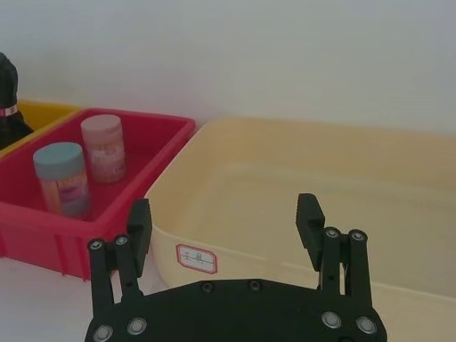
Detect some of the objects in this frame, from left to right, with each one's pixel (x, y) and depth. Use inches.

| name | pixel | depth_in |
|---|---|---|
| jar with blue lid | [60, 167] | 13.9 |
| jar with pink lid | [102, 134] | 16.9 |

